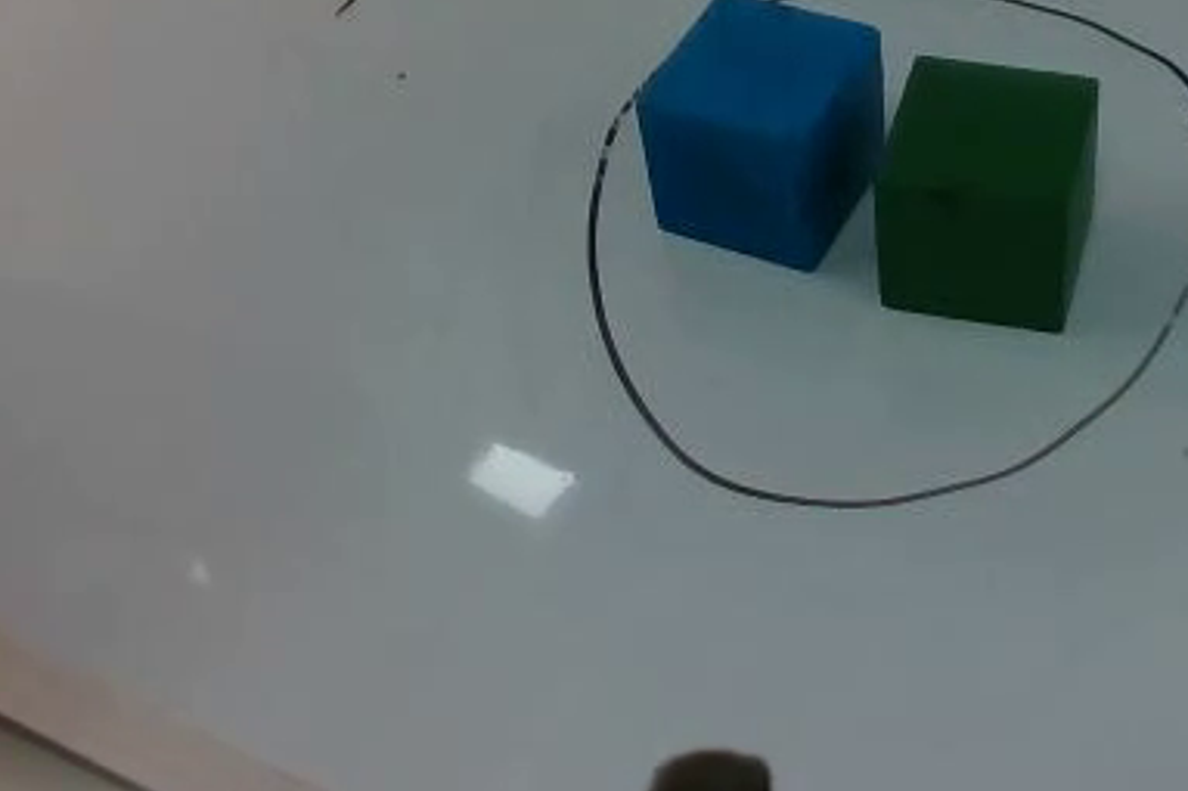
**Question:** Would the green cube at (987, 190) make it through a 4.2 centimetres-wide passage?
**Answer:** No

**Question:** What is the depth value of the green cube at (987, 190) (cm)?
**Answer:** 46.8 centimetres

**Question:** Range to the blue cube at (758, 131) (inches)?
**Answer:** 19.2 inches

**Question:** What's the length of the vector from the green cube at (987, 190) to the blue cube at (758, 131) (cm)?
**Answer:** 6.3 centimetres

